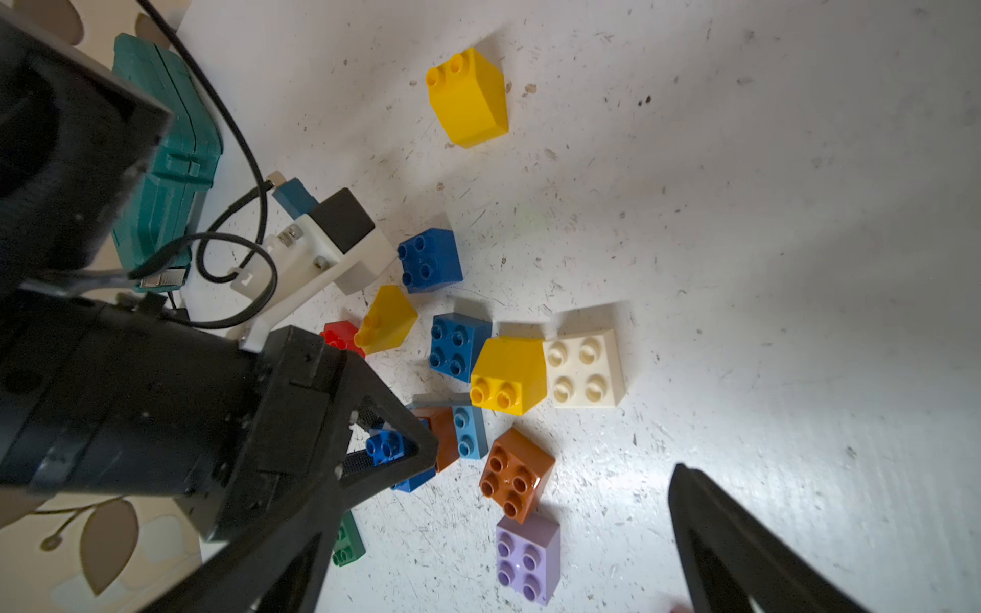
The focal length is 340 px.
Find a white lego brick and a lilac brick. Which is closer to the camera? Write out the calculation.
White lego brick: pixel (584, 373), depth ≈ 16.2 cm
Lilac brick: pixel (529, 543), depth ≈ 18.4 cm
Comparison: 16.2 < 18.4
Closer: white lego brick
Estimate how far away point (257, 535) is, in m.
0.074
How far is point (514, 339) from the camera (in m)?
0.194
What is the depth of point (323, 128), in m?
0.289
